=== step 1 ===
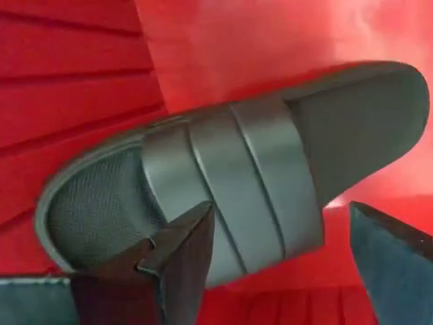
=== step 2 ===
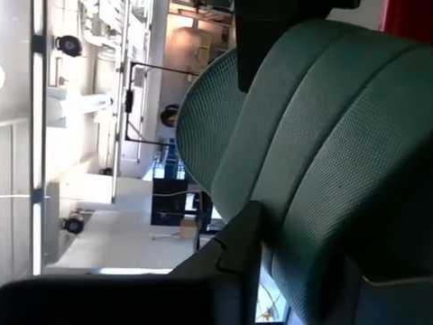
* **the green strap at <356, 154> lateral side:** right
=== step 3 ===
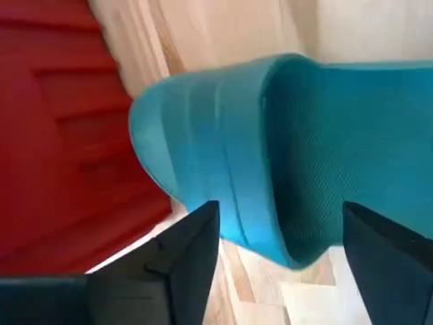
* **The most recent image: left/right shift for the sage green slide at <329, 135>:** 1 in to the right
